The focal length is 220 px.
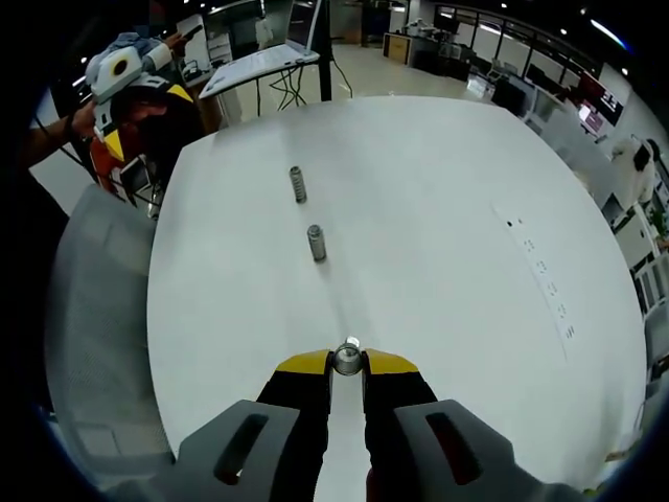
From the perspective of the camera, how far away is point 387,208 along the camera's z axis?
0.969 feet

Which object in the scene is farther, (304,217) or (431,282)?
(304,217)

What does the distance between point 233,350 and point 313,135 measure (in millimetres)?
395

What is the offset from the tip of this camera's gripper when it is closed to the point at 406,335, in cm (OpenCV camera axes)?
(6.2, 2.1, 8.9)

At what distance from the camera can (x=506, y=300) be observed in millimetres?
227

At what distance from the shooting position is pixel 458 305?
0.748 feet

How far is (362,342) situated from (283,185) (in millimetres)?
250

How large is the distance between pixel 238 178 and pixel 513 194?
1.671 feet

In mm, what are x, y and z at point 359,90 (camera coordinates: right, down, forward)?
(209, -2189, 2334)

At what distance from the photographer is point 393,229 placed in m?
0.28

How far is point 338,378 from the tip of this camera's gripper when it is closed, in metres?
0.09

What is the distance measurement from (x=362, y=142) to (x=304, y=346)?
0.35 metres

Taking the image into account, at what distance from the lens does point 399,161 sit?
13.70 inches

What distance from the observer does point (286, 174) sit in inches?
13.14

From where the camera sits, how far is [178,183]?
0.34m

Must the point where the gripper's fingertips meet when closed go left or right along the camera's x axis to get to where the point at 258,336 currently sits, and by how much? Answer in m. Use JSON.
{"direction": "left", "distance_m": 0.095}

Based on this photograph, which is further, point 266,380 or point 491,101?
point 491,101

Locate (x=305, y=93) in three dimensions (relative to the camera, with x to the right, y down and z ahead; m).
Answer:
(-0.489, -2.114, 2.294)

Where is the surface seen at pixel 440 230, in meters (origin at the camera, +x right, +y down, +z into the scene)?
(0.131, -0.034, 0.278)

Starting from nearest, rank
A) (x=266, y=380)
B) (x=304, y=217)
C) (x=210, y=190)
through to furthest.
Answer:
(x=266, y=380) < (x=304, y=217) < (x=210, y=190)

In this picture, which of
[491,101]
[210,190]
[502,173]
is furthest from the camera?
[491,101]

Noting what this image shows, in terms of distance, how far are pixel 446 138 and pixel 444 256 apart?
31.0cm

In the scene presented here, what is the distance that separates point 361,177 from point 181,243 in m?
0.30

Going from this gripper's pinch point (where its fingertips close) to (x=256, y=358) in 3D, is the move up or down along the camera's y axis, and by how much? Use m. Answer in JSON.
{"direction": "down", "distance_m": 0.046}

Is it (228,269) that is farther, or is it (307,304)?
(228,269)

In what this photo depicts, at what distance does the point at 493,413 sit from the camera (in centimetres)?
16.0

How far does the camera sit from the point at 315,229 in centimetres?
21.0
